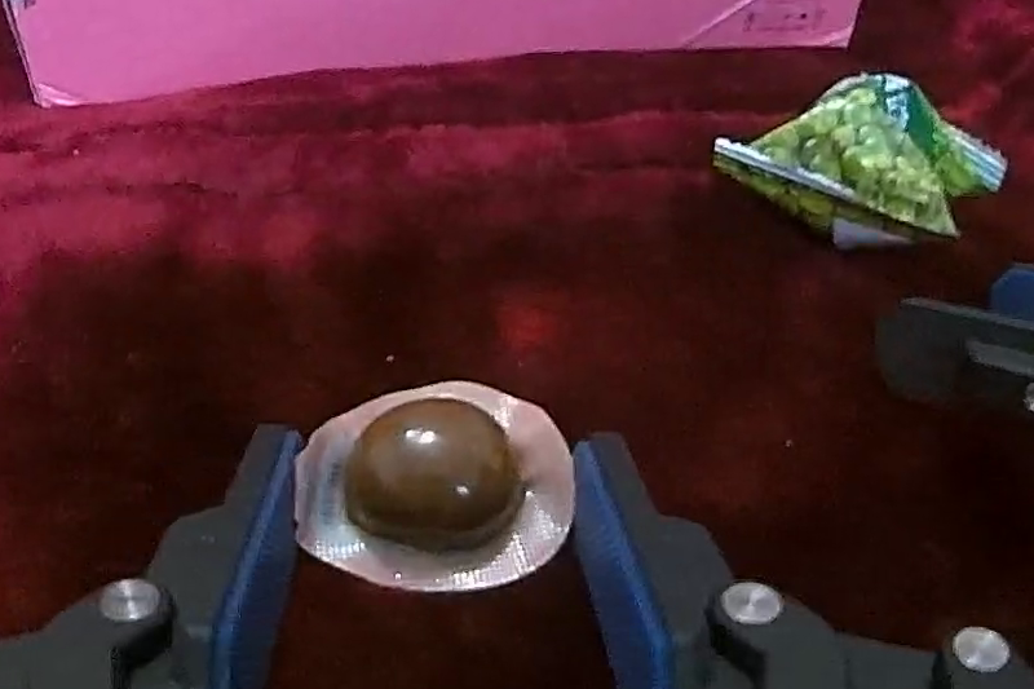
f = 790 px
(1) I'd like to know the width of the brown egg at column 432, row 475.
[A] 2.6 centimeters [B] 1.2 centimeters
Solution: [A]
(2) What's the spatial distance between the pink box at column 109, row 26 and the brown egg at column 432, row 475?
[A] 9.5 centimeters [B] 15.2 centimeters [C] 5.9 centimeters
Solution: [B]
(3) nearer the camera? the pink box at column 109, row 26 or the brown egg at column 432, row 475
[A] the brown egg [B] the pink box
Solution: [A]
